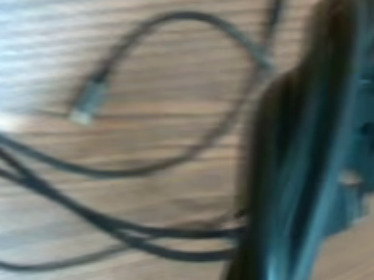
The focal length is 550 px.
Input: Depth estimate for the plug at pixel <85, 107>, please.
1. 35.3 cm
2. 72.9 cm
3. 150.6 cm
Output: 1
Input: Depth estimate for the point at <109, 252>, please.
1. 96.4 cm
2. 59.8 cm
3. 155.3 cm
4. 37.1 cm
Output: 4
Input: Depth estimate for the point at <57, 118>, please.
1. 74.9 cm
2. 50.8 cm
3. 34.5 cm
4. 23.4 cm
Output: 3
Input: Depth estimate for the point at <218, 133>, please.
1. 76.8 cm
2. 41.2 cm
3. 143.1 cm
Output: 2
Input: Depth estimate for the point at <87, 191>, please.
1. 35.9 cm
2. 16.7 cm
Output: 1
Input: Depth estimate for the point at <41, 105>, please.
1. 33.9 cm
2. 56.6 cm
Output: 1
